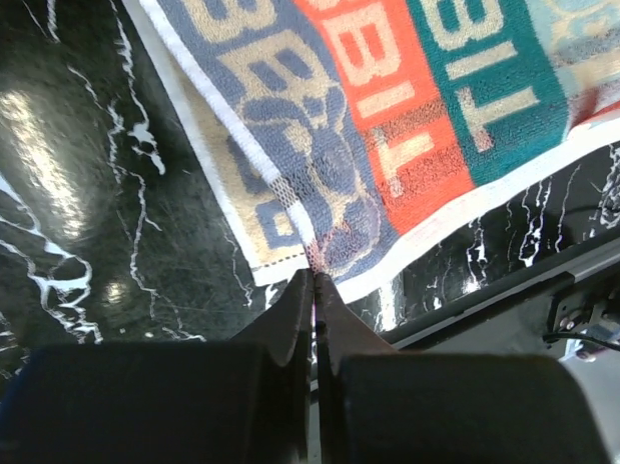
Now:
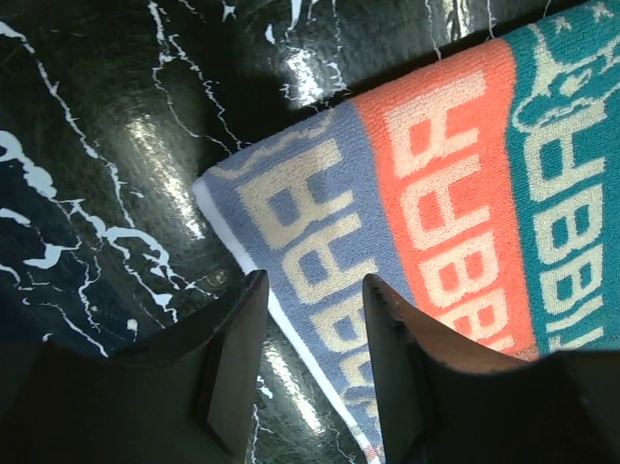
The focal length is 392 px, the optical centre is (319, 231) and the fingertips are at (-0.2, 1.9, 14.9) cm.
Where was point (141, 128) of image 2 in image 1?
out of view
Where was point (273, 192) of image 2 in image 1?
out of view
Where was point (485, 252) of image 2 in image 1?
[379, 26]
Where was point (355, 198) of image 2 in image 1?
out of view
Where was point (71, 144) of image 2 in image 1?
out of view
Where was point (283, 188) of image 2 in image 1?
out of view
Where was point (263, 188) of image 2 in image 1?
out of view
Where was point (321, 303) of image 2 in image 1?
[228, 42]
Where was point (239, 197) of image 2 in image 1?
out of view
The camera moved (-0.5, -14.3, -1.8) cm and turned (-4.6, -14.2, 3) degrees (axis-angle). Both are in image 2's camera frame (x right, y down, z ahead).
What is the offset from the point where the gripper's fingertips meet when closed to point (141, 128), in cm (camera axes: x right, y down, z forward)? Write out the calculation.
In image 1: out of view, so can't triangulate
Depth by eye ≈ 14.8 cm
Right of the camera = (x − centre x) × depth ÷ focal length = (141 − 319) × 14.8 ÷ 392 = -6.7 cm
Down from the camera = (y − centre y) × depth ÷ focal length = (128 − 231) × 14.8 ÷ 392 = -3.9 cm
Offset = (right, down, depth) − fingertips = (-6.7, -3.9, 14.8) − (-0.2, 1.9, 14.9) = (-6.5, -5.8, -0.1) cm
Between the fingers? no
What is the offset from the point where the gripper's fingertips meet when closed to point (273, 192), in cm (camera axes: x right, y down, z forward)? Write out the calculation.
In image 1: out of view, so can't triangulate
Depth by eye ≈ 15.7 cm
Right of the camera = (x − centre x) × depth ÷ focal length = (273 − 319) × 15.7 ÷ 392 = -1.8 cm
Down from the camera = (y − centre y) × depth ÷ focal length = (192 − 231) × 15.7 ÷ 392 = -1.6 cm
Offset = (right, down, depth) − fingertips = (-1.8, -1.6, 15.7) − (-0.2, 1.9, 14.9) = (-1.6, -3.5, 0.8) cm
Between the fingers? no
